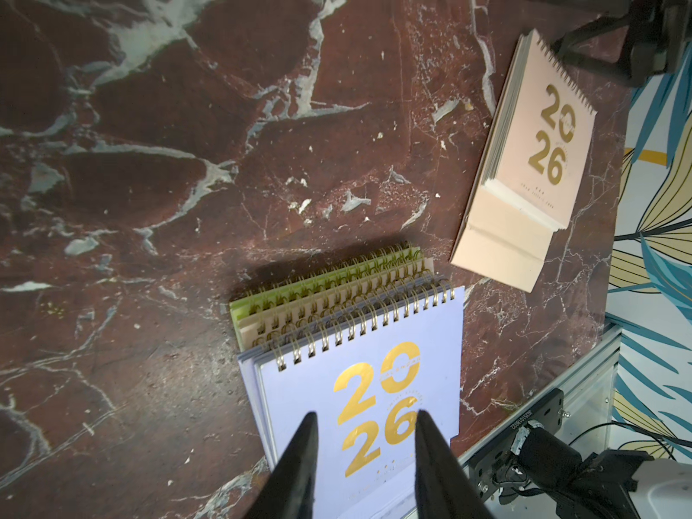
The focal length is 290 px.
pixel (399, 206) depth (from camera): 239 millimeters
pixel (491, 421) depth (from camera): 364 millimeters
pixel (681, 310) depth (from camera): 432 millimeters
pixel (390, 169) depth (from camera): 229 millimeters
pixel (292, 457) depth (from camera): 74 millimeters
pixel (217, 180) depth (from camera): 178 millimeters
